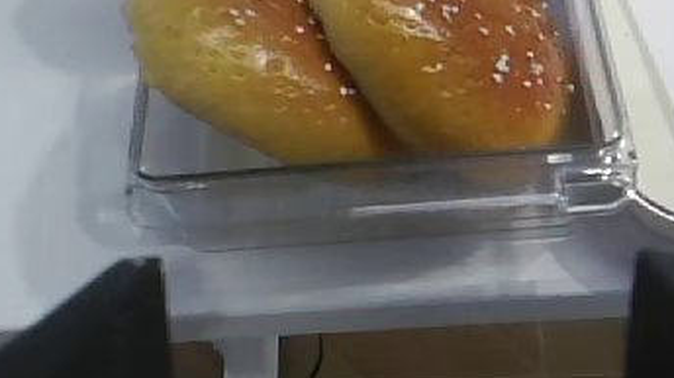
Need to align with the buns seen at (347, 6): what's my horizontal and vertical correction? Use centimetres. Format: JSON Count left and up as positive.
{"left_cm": 0.9, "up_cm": 1.2}
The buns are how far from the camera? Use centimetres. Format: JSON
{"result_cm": 24.7}
